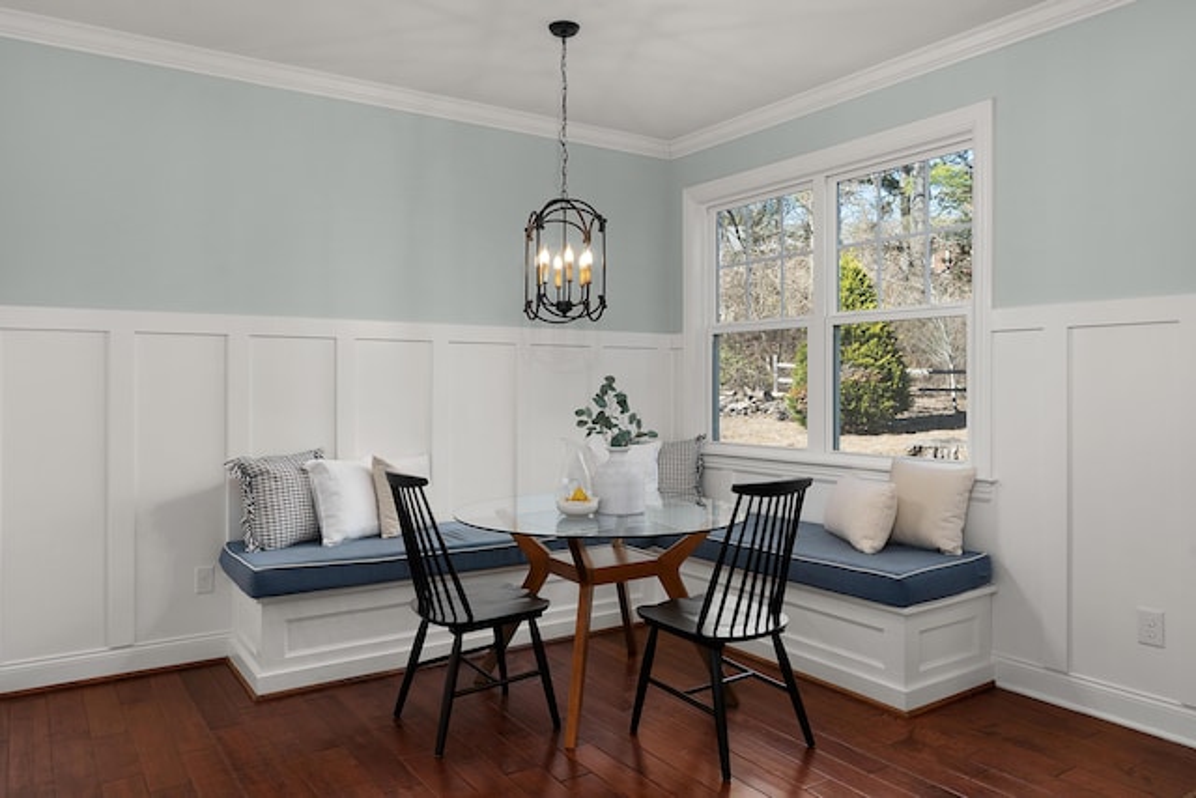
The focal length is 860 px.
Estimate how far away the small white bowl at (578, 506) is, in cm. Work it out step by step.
Endpoints: (557, 506), (598, 505)
Real size ≈ 15.7 cm
Size in the image = √((598 - 557)² + (506 - 505)²) = 41 px
Depth = focal length × real size / size in the image = 860 × 15.7 / 41 = 329.3 cm
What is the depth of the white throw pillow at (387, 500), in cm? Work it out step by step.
Endpoints: (399, 456), (399, 536)
Real size ≈ 36.4 cm
Size in the image = 536 - 456 = 80 px
Depth = focal length × real size / size in the image = 860 × 36.4 / 80 = 391.3 cm
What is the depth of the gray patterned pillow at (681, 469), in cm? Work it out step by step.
Endpoints: (681, 439), (681, 497)
Real size ≈ 33.4 cm
Size in the image = 497 - 439 = 58 px
Depth = focal length × real size / size in the image = 860 × 33.4 / 58 = 495.2 cm
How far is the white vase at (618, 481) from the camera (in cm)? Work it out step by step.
Endpoints: (621, 448), (621, 516)
Real size ≈ 25.8 cm
Size in the image = 516 - 448 = 68 px
Depth = focal length × real size / size in the image = 860 × 25.8 / 68 = 326.3 cm
